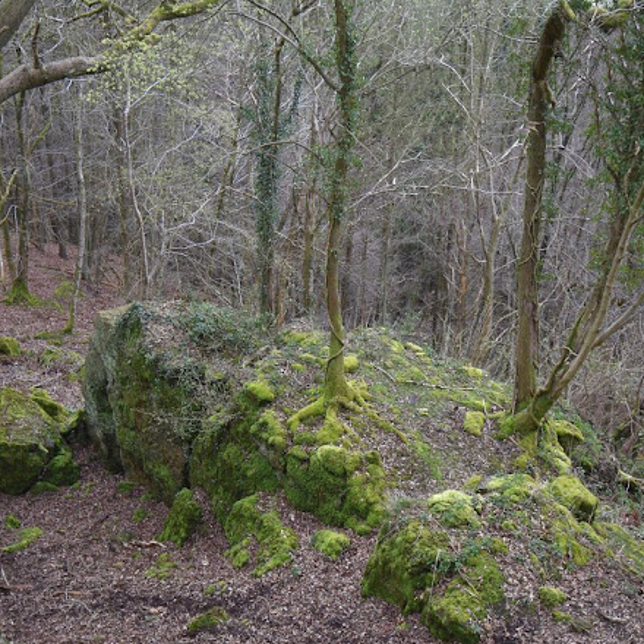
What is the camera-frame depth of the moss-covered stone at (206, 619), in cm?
580.5
